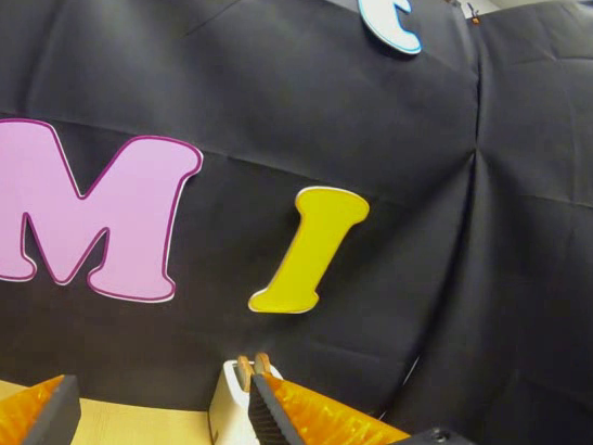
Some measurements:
Depth reading at the spot at pixel (369, 323)? I need it in mm. Roughly is fine. -> About 766 millimeters from the camera.
Can you tell how far the spot at pixel (9, 227) is from the camera? I need it in mm. Roughly is fine. -> Depth: 407 millimeters.
Camera-to-spot at pixel (419, 412) range? I need it in mm. Roughly is fine. -> Roughly 680 millimeters from the viewpoint.
nearer the camera? the spot at pixel (228, 234) or the spot at pixel (356, 264) -> The spot at pixel (228, 234) is nearer the lens.
Of the spot at pixel (162, 239) and the spot at pixel (416, 322), which one is farther from the camera? -> The spot at pixel (416, 322) is the farther one.
